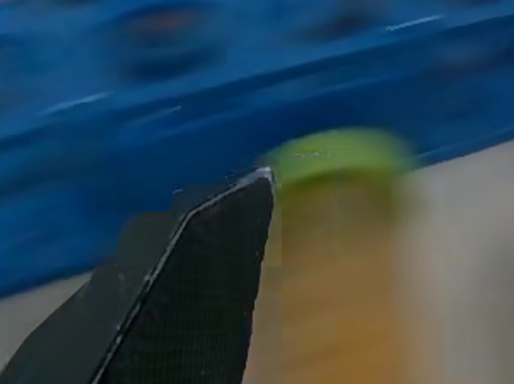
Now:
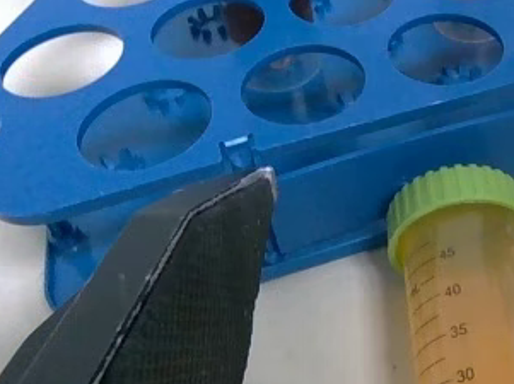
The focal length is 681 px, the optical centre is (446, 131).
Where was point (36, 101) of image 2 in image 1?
out of view
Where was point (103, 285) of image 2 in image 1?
on the gripper
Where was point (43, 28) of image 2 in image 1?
out of view
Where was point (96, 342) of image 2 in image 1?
on the gripper
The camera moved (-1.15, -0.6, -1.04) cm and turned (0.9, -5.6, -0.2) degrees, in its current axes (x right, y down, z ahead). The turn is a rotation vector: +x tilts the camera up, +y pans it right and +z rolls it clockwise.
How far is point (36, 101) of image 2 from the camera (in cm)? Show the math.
Match in image 1: out of view, so can't triangulate
Estimated depth ~ 15.3 cm
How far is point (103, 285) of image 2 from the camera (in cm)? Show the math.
Match in image 1: it moves with the camera, so can't triangulate
Estimated depth ~ 6.7 cm
